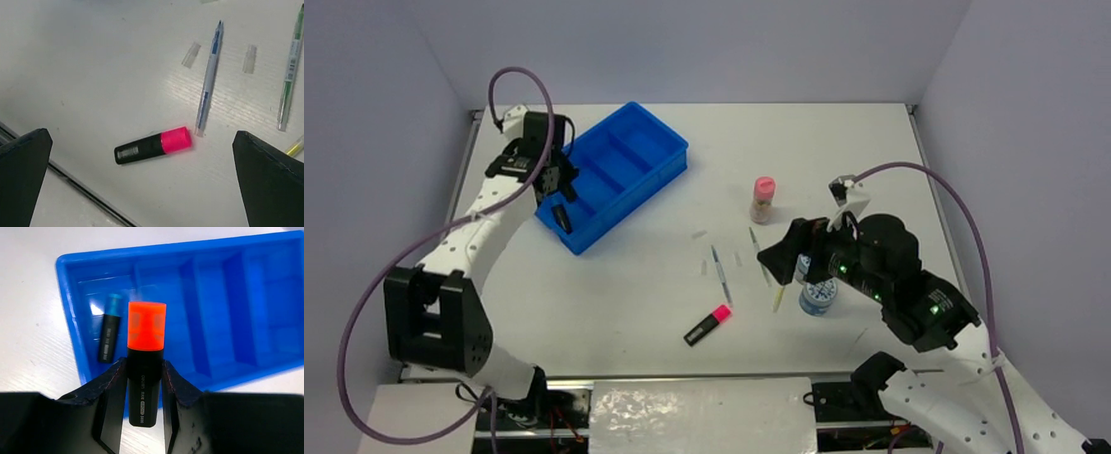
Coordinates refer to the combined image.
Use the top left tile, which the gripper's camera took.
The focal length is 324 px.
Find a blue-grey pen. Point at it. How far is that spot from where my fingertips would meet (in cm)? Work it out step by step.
Where the fingertips would meet: at (139, 137), depth ≈ 14.9 cm
Blue-grey pen: at (209, 76), depth ≈ 39.2 cm
Ahead = object depth - fingertip depth = 39.2 - 14.9 = 24.3 cm
Right of the fingertips ≈ 7.5 cm
Down from the fingertips ≈ -4.3 cm
Total distance = sqrt(ahead^2 + right^2 + down^2) = sqrt(24.3^2 + 7.5^2 + (-4.3)^2) = 25.8 cm
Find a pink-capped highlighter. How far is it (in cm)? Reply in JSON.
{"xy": [153, 145], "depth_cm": 39.3}
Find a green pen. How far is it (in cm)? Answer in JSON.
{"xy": [291, 66], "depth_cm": 34.8}
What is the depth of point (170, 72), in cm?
42.3
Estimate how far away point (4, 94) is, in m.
0.568
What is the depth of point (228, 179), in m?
0.359
